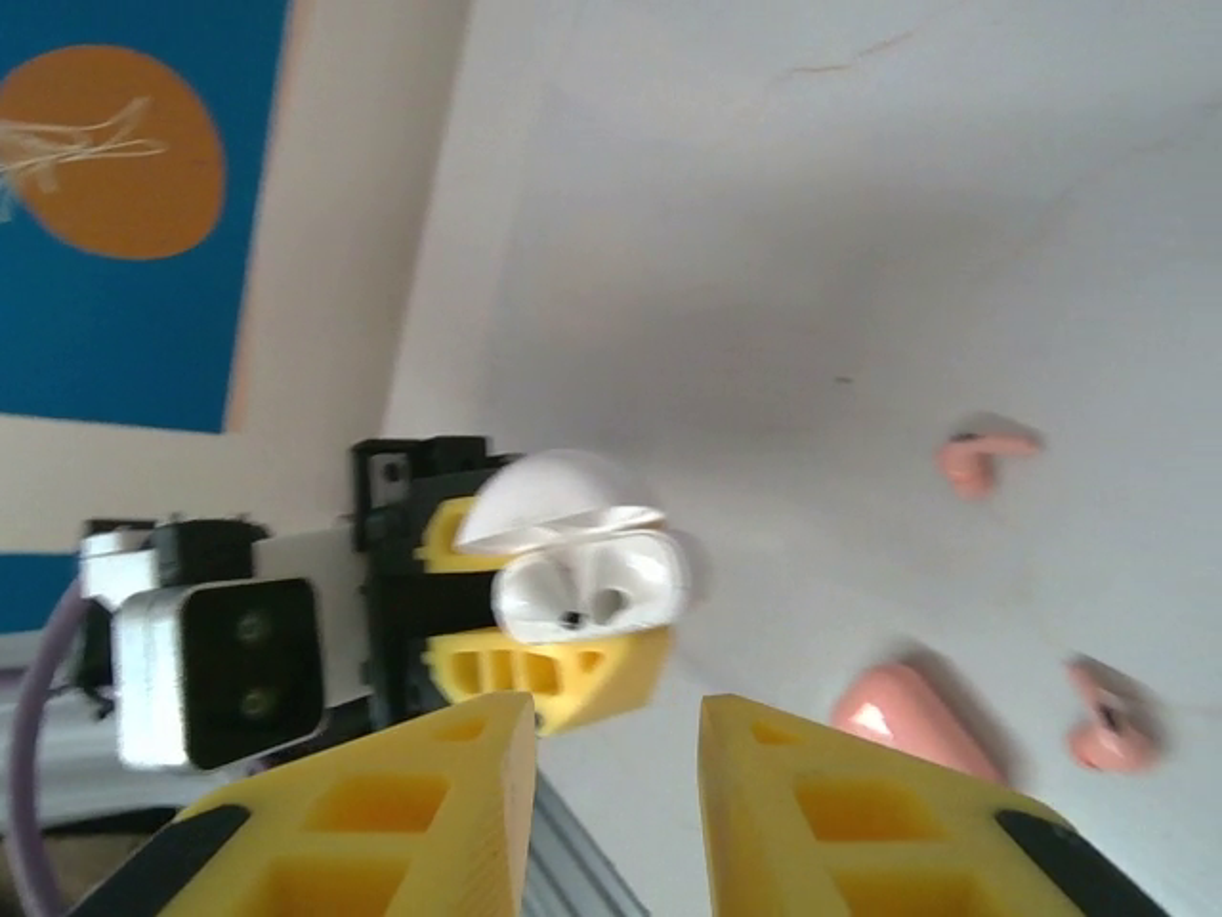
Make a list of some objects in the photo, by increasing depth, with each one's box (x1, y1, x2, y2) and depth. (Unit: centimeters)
1. pink wireless earbud: [1067, 661, 1159, 774]; 21.2 cm
2. pink wireless earbud: [936, 434, 1041, 501]; 25.4 cm
3. pink wireless earbud: [831, 663, 1006, 785]; 26.0 cm

